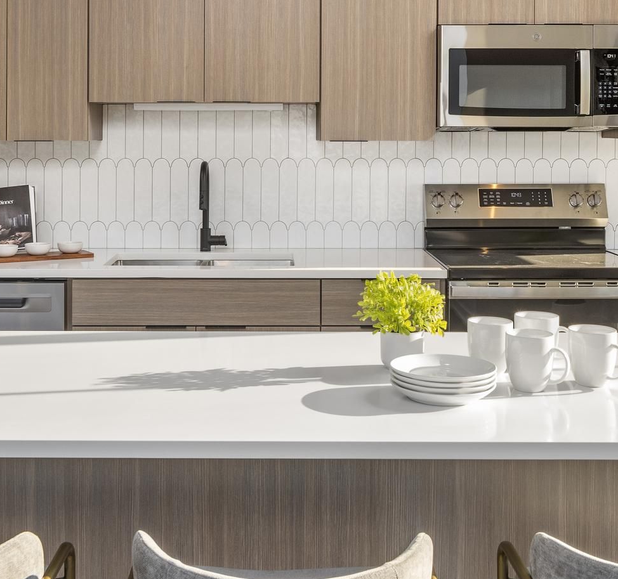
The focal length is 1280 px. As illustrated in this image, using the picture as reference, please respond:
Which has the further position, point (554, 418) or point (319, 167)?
point (319, 167)

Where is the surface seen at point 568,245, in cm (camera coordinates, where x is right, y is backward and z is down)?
(104, -521, -17)

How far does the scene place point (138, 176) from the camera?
5266 mm

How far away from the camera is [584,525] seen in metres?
2.21

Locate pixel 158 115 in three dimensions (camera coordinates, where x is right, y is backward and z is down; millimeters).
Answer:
(-606, -5261, -697)

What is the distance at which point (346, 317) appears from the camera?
182 inches

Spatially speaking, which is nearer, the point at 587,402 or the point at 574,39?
the point at 587,402

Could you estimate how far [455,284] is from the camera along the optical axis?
461cm

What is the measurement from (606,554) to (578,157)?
3294mm

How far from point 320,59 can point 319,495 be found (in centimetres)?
297

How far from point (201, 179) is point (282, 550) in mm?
3043

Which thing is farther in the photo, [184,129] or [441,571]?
[184,129]

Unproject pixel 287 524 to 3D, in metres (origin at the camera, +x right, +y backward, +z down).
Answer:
(-0.04, -2.23, 0.41)

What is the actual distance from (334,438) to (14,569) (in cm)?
50

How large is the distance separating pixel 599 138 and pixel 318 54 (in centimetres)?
123

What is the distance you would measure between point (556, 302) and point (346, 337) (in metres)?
1.88

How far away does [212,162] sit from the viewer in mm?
5270

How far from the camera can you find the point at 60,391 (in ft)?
7.36

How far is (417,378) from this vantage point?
84.1 inches

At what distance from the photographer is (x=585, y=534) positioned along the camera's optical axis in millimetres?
2214

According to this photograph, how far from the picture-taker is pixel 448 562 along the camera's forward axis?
2.21m
